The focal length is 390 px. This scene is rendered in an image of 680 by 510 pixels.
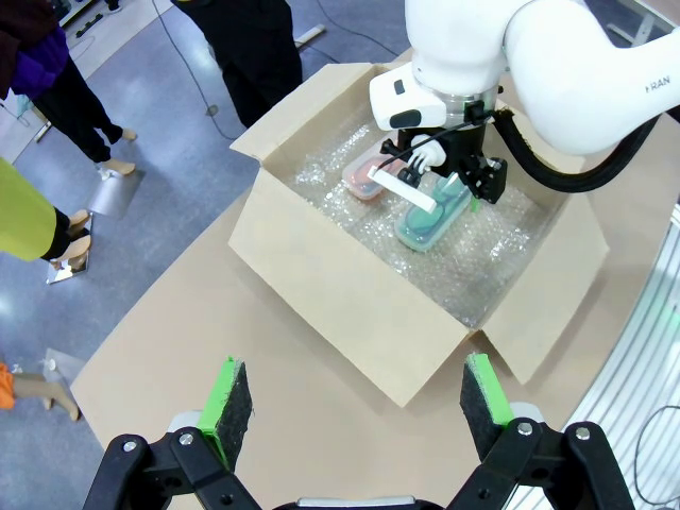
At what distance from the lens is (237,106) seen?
1449 mm

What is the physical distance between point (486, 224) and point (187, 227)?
58.73 inches

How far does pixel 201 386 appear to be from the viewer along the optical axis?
1.670 feet

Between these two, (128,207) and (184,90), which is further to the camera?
(184,90)

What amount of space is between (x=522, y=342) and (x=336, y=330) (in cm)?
22.6

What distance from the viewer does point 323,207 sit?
574 mm

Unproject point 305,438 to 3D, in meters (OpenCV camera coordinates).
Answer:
(-0.045, 0.232, 0.467)

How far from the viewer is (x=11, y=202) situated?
41.23 inches

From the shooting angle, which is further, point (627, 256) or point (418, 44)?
point (627, 256)

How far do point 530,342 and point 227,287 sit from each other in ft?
1.392

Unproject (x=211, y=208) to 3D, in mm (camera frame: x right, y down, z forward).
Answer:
(-594, -242, 1719)

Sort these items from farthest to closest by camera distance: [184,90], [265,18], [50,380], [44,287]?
[184,90]
[44,287]
[50,380]
[265,18]

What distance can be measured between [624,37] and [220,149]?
9.186 feet

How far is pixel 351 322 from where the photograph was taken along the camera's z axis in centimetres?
46.0

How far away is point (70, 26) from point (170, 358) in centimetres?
430.9

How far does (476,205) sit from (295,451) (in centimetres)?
42.4

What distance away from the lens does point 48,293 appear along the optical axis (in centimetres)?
169.8

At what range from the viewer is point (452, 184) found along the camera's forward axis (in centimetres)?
51.5

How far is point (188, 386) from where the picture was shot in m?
0.511

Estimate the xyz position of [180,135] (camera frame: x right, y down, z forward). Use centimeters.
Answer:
(-88.7, -69.7, 194.4)

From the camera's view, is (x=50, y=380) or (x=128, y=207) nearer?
(x=50, y=380)

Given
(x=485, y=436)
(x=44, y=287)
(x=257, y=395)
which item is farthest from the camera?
(x=44, y=287)

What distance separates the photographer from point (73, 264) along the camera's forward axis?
1644mm
